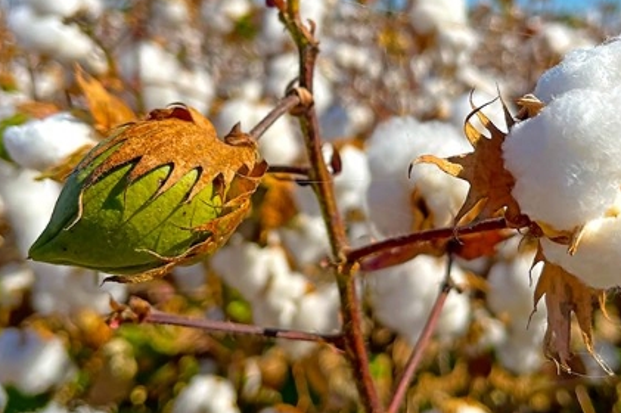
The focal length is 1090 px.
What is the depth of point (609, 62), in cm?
21.5
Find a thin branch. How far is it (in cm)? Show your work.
Pixel: (211, 325)
Endpoints: (117, 313), (341, 342)
Size in the image = sqrt((341 - 117)**2 + (342 - 313)**2) = 226 px
Actual size ~ 5.5 cm
Depth = focal length * actual size / size in the image = 1090 * 5.5 / 226 = 26.5 cm
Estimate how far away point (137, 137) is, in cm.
22.5
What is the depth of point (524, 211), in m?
0.21
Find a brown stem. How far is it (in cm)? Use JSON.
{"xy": [331, 214], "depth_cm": 24.7}
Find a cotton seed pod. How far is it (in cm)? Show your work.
Pixel: (154, 196)
Endpoints: (30, 255), (254, 146)
Size in the image = sqrt((254 - 30)**2 + (255 - 146)**2) = 249 px
Actual size ~ 5.1 cm
Depth = focal length * actual size / size in the image = 1090 * 5.1 / 249 = 22.3 cm
